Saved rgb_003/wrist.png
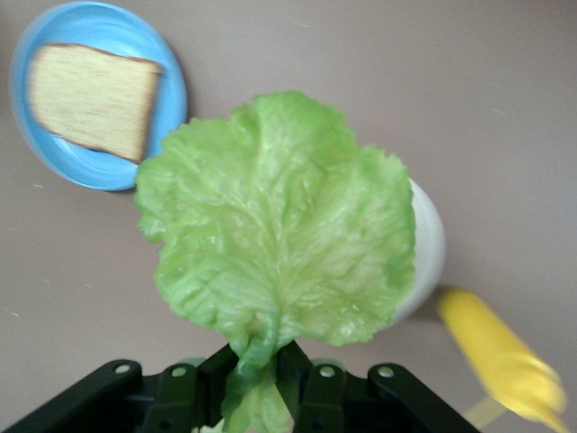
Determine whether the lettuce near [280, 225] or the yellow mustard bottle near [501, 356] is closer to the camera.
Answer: the lettuce
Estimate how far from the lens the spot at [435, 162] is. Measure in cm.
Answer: approx. 38.2 cm
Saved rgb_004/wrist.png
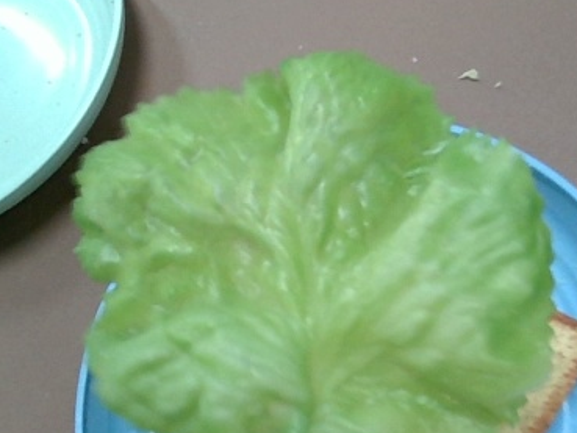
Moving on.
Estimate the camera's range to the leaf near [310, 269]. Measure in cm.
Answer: approx. 12.9 cm
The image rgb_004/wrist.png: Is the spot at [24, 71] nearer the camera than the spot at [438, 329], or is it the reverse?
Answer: the spot at [438, 329]
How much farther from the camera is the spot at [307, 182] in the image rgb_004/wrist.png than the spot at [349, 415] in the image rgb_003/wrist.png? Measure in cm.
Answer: 3.2 cm
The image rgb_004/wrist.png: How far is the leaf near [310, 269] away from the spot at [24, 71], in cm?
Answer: approx. 25.1 cm
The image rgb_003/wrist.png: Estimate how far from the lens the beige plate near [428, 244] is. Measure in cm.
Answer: approx. 39.8 cm
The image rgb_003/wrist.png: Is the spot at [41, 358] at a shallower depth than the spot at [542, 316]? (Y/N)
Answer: N
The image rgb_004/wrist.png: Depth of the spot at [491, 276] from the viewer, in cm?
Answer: approx. 12.5 cm
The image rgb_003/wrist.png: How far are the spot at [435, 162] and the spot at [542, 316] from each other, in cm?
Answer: approx. 22.4 cm
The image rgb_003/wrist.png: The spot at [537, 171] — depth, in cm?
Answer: approx. 37.2 cm
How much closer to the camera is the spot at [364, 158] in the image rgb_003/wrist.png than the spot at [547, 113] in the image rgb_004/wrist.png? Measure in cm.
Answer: 11.4 cm
